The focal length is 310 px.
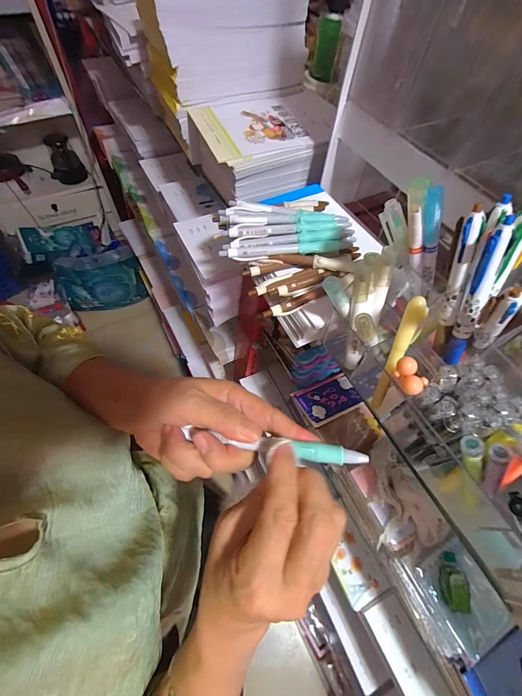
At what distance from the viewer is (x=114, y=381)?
0.269 metres

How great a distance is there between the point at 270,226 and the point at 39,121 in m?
1.624

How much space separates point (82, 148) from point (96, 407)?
1.687m

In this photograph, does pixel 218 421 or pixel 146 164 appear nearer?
pixel 218 421

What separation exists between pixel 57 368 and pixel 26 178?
1.759 metres

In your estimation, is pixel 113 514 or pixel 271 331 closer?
pixel 113 514

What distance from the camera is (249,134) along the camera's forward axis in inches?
16.68

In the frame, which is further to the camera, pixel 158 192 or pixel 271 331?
pixel 158 192

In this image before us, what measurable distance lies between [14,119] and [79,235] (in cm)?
49.2

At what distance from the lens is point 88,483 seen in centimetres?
25.5

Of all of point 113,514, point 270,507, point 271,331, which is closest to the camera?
point 270,507

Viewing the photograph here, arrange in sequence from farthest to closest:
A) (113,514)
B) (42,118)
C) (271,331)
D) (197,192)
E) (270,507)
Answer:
1. (42,118)
2. (197,192)
3. (271,331)
4. (113,514)
5. (270,507)

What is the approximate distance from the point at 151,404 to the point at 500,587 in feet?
1.016

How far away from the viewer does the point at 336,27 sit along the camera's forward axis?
55.0 centimetres

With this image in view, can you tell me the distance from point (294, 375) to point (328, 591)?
0.510 meters

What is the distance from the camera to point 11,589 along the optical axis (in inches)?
7.15

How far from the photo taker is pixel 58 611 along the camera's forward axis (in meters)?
0.191

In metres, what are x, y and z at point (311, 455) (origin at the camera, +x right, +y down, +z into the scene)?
(0.034, 0.073, 0.207)

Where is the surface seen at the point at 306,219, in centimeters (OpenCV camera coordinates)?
(5.2, -14.6, 34.8)

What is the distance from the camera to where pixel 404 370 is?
0.224m

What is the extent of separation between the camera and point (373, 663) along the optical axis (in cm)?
59.7

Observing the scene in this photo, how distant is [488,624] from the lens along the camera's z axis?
342 millimetres

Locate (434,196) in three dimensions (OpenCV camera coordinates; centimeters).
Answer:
(12.3, -10.8, 21.7)
